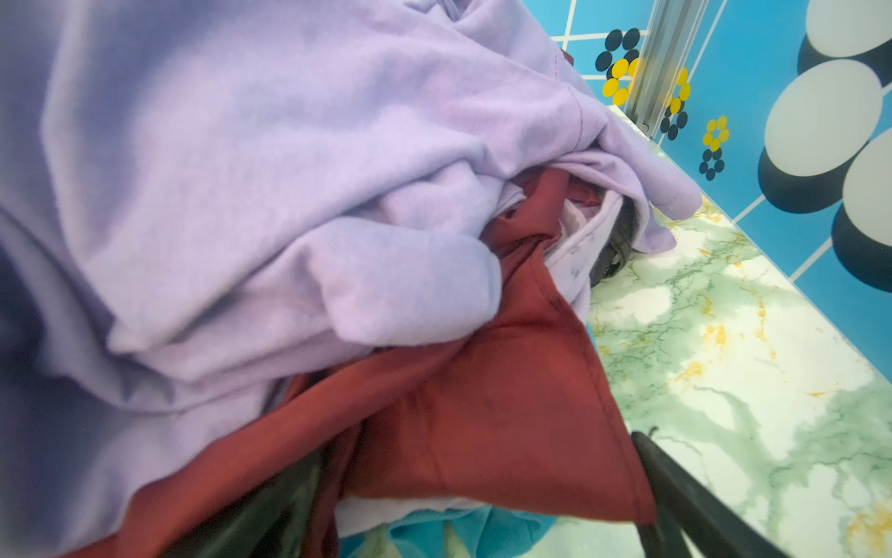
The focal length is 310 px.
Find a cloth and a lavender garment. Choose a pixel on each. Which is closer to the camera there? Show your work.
Cloth: pixel (497, 533), depth ≈ 13.1 cm
Lavender garment: pixel (258, 163), depth ≈ 6.6 cm
Depths: 6.6 < 13.1
Answer: lavender garment
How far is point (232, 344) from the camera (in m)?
0.069
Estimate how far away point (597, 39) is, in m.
0.369
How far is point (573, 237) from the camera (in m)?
0.118
